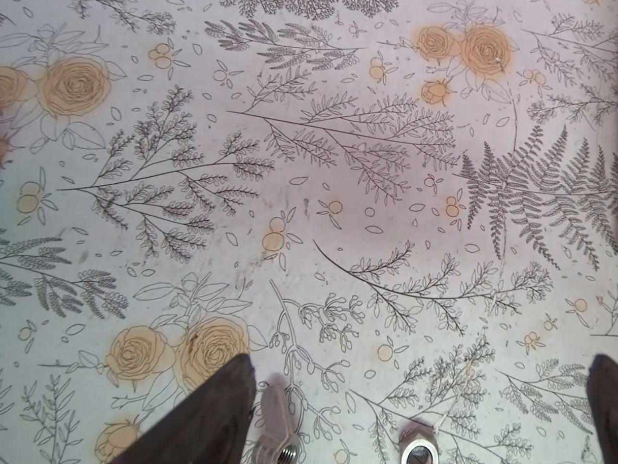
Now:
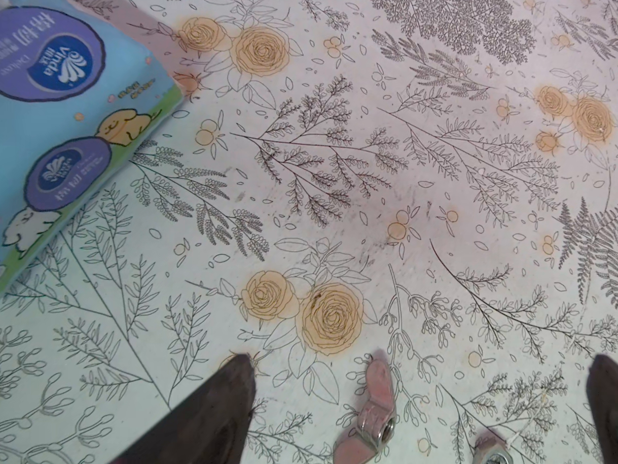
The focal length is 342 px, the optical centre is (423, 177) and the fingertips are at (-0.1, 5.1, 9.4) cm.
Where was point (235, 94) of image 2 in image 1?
[54, 144]
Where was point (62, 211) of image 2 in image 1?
out of view
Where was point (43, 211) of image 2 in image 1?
out of view
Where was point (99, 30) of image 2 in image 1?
out of view
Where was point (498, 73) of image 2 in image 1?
[365, 29]
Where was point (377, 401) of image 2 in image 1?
[270, 432]
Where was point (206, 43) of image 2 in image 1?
[7, 96]
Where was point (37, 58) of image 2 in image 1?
out of view
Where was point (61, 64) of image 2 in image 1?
out of view
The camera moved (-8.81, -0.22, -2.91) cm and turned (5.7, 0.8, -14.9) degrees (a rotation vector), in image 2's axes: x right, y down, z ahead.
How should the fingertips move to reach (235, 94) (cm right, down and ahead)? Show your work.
Match in image 1: (54, 144)
Lens distortion: small
Corrected for the turn = (54, 144) rotated by (-5.7, -0.8, 14.9) degrees = (67, 84)
Parallax in x = 67 − 235 = -168 px
Pixels from centre = 67 − 423 = -356 px
Depth = (focal length × move right − pixels from centre × move ahead) ÷ parallax = (342 × (-8.81) − (-356) × (-2.91)) ÷ (-168) = (-3013.02 − 1035.96) ÷ (-168) = -4048.98 ÷ (-168) = 24.1 cm
Right of the camera ≈ -13.2 cm
Down from the camera ≈ -5.5 cm
Offset = (right, down, depth) − fingertips = (-13.2, -5.5, 24.1) − (-0.1, 5.1, 9.4) = (-13.1, -10.6, 14.7) cm
Would the fingertips close on that exact spot? no
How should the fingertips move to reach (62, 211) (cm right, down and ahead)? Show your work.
Match in image 1: out of view, so can't triangulate
Depth ≈ 18.1 cm
Right of the camera ≈ -19.1 cm
Down from the camera ≈ 1.6 cm
Offset = (right, down, depth) − fingertips = (-19.1, 1.6, 18.1) − (-0.1, 5.1, 9.4) = (-19.0, -3.5, 8.7) cm
Would the fingertips close on that exact spot? no
